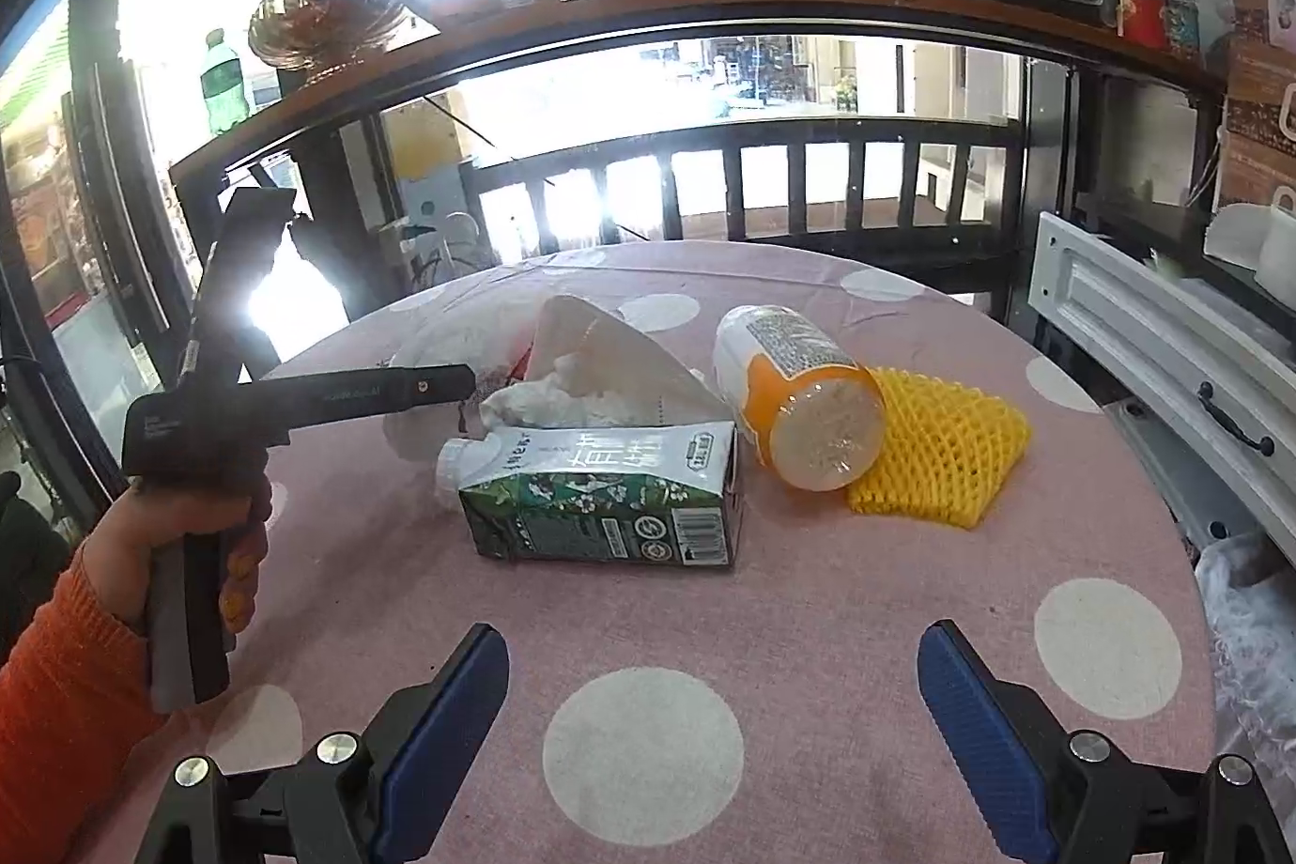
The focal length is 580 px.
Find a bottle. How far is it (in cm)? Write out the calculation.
Position in the image: (810, 409)
Edge pixels: (754, 441), (837, 346)
Size in pixels = √((837 - 754)² + (441 - 346)²) = 126 px
True size ≈ 5.3 cm
Distance = focal length × true size / size in pixels = 580 × 5.3 / 126 = 24.4 cm
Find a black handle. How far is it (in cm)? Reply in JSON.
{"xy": [1207, 388], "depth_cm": 42.4}
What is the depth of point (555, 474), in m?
0.225
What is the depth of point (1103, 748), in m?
0.067
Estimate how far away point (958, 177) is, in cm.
118.9
